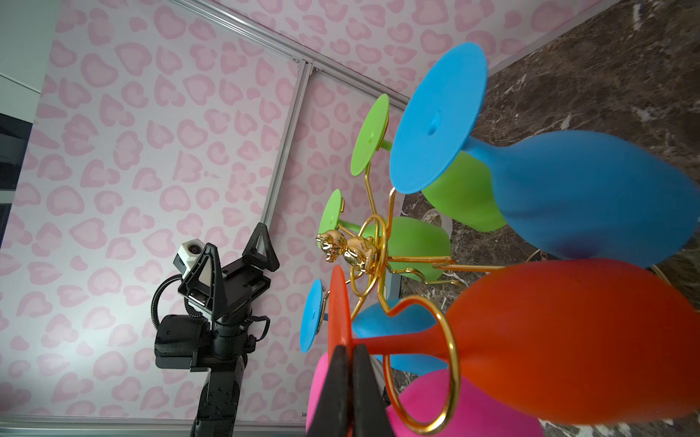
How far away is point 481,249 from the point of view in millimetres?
454

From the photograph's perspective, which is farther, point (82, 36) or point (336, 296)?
point (82, 36)

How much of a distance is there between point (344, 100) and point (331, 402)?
804 mm

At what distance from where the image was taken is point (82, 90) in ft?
1.927

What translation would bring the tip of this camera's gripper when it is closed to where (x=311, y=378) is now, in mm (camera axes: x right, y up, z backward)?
(-116, -430, -700)

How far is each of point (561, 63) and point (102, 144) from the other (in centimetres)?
97.9

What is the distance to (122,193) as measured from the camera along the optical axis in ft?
2.046

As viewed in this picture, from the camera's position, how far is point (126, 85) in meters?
0.610

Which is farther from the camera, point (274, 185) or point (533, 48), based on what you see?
point (274, 185)

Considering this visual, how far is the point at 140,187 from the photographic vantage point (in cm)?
63.3

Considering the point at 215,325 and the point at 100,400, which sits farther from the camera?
the point at 100,400

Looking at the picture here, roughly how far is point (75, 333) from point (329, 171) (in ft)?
2.504

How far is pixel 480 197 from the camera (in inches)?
10.20

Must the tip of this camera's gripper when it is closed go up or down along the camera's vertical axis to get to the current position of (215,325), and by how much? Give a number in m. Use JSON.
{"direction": "down", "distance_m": 0.100}

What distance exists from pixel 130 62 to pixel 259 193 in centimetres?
42.1

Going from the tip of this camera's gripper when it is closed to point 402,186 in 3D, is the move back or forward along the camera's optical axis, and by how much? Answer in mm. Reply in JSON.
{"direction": "forward", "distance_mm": 63}

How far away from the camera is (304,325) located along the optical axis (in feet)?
0.989

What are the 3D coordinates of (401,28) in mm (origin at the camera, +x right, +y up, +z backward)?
(119, 397, -540)

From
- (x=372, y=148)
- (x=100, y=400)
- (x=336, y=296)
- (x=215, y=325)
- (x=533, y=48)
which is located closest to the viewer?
(x=336, y=296)

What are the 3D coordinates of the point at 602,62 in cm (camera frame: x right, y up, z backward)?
(35.5, 20.7, -34.2)

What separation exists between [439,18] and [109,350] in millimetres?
1075

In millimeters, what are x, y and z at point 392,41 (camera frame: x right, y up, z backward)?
(106, 399, -583)

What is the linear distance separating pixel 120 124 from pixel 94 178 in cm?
14.1

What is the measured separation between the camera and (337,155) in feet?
2.532

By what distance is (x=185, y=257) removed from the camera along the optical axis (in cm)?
37.3

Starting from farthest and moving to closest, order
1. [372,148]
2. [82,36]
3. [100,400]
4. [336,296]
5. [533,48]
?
[100,400]
[82,36]
[533,48]
[372,148]
[336,296]

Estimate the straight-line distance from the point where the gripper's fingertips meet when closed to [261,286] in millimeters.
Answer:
336
